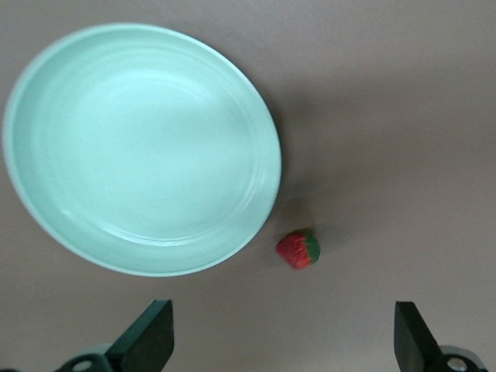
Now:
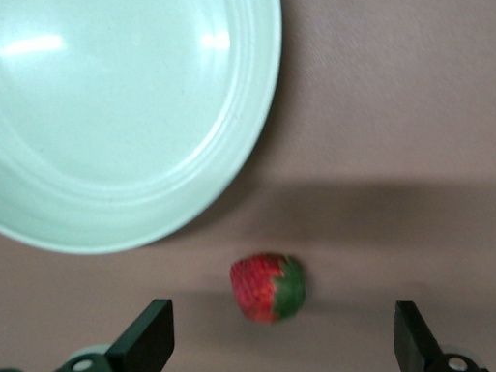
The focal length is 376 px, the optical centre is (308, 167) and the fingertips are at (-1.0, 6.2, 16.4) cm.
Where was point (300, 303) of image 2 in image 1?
[321, 251]
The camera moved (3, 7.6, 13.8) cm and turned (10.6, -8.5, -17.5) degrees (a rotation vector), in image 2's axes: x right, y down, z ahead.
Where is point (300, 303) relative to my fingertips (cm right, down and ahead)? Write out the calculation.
In image 1: (321, 251)
Lens distortion: small
Corrected for the turn = (321, 251) rotated by (-10.6, 8.5, 17.5) degrees = (340, 337)
Disparity in x = 340 - 300 = 40 px
Pixels from centre = 340 - 308 = 32 px
Depth = (focal length * move right - pixels from centre * move ahead) / disparity = (376 * 3 - 32 * 13.8) / 40 = (1128 - 441.6) / 40 = 686.4 / 40 = 17.2 cm
Right of the camera = (x - centre x) * depth / focal length = (300 - 308) * 17.2 / 376 = -0.4 cm
Down from the camera = (y - centre y) * depth / focal length = (303 - 167) * 17.2 / 376 = 6.2 cm
Offset = (right, down, depth) - fingertips = (-0.4, 6.2, 17.2) - (-1.0, 6.2, 16.4) = (0.6, 0.0, 0.8) cm
Would closing now pinch that exact spot? maybe
